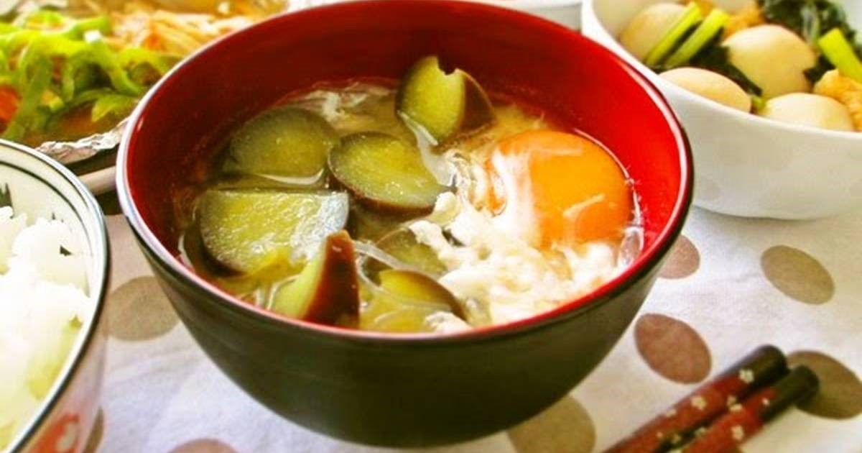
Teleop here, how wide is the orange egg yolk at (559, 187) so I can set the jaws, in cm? I'd put it at 3.4 centimetres.
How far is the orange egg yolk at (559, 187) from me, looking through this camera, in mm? 321 millimetres from the camera.
